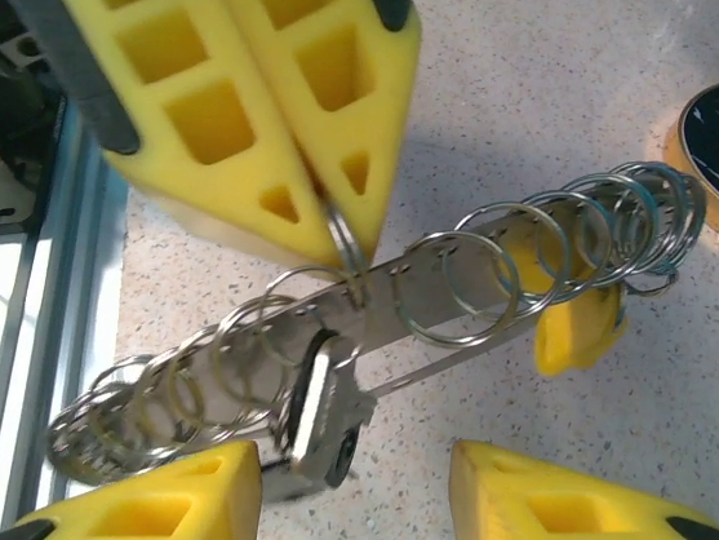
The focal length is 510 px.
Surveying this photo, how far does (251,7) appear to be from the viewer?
0.237 feet

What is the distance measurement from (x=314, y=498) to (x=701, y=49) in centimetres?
47.0

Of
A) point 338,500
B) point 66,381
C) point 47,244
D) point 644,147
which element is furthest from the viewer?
point 644,147

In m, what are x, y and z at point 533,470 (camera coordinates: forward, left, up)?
(0.077, -0.027, -0.031)

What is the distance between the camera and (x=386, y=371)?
0.277m

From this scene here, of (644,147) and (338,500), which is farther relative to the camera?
(644,147)

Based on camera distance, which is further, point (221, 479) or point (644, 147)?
point (644, 147)

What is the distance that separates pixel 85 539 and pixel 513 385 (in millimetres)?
246

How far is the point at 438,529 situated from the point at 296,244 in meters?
0.208

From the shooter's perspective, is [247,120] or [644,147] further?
[644,147]

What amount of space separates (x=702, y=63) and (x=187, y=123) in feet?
1.604

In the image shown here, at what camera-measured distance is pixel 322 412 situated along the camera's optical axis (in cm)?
9.0

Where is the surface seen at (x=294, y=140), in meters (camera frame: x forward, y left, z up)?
(0.077, 0.010, 0.020)

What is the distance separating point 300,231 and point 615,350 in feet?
0.867

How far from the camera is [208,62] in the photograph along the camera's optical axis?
0.235ft

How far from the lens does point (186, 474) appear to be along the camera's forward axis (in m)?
0.076

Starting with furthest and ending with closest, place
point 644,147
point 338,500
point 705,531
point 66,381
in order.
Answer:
point 644,147
point 66,381
point 338,500
point 705,531

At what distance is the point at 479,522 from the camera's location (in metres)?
0.074

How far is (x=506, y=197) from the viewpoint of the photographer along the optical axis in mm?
343

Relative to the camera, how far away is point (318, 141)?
76mm

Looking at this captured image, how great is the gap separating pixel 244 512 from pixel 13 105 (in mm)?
350

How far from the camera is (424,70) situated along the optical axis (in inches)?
16.18

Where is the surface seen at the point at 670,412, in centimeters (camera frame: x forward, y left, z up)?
(26.8, -16.5, -7.6)
